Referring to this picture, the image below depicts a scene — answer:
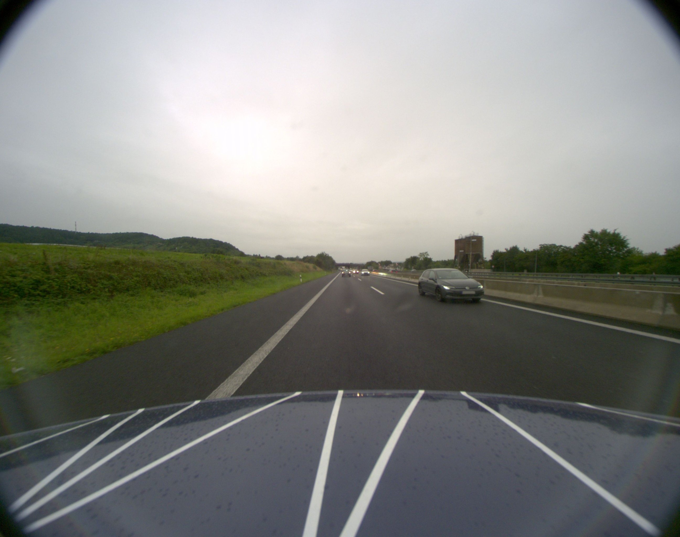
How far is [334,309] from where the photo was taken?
32.7ft

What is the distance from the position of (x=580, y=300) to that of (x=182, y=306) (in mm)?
15475

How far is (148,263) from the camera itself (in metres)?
13.5

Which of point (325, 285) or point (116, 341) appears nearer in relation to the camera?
point (116, 341)

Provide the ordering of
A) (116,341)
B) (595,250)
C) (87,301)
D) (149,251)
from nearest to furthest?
(116,341) < (87,301) < (149,251) < (595,250)

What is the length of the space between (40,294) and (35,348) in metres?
3.40

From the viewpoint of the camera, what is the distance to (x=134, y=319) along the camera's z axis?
8.25 metres

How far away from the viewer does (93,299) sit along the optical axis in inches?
359

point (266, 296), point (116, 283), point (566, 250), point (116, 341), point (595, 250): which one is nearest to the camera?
point (116, 341)

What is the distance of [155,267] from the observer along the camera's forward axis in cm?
1355

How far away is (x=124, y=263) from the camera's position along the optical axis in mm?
12416

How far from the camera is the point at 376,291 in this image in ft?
54.3

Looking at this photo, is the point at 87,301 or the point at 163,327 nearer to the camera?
the point at 163,327

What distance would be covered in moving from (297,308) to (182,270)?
1008 centimetres

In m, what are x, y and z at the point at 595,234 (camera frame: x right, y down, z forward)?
(63.10, -9.12, 59.22)

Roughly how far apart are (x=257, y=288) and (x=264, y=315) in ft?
43.8

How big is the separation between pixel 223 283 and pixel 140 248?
9.88m

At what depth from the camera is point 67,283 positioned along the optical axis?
8537 millimetres

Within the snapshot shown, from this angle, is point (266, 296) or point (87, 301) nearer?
point (87, 301)

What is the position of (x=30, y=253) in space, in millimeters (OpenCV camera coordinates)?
(-15165, -850, 11652)

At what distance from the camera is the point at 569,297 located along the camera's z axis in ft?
25.6

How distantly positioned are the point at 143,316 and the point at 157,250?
17193 millimetres

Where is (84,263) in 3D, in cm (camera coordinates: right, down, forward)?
(-1093, -34, 1014)
